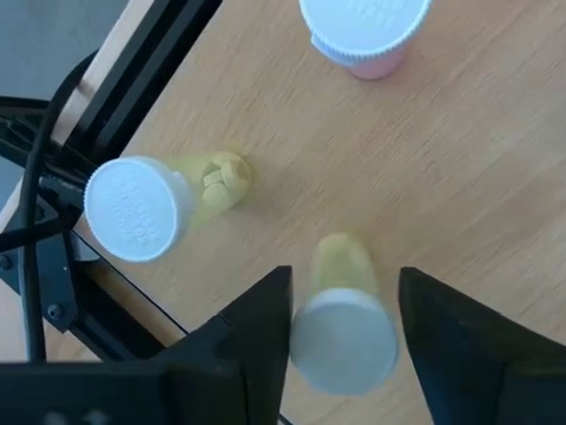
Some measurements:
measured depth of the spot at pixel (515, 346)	5.9cm
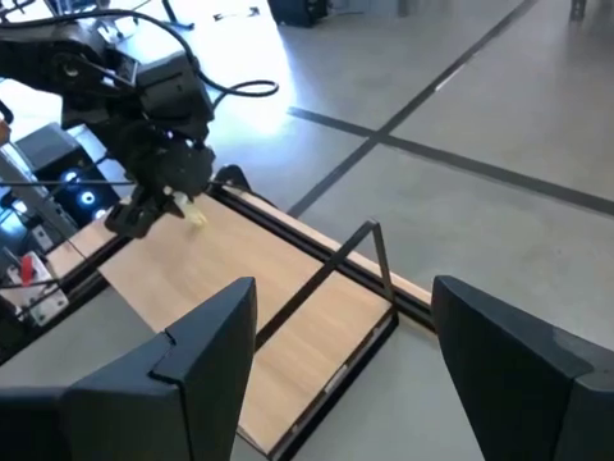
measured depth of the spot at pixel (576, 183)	159.5cm
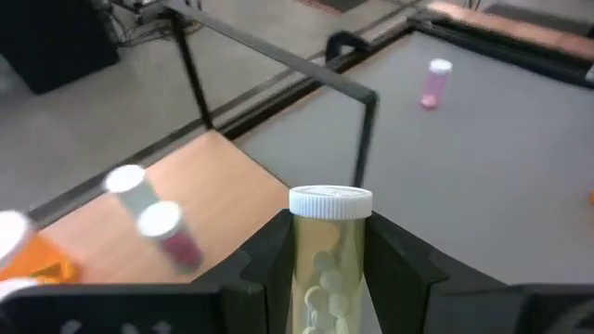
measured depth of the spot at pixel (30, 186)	148.1cm
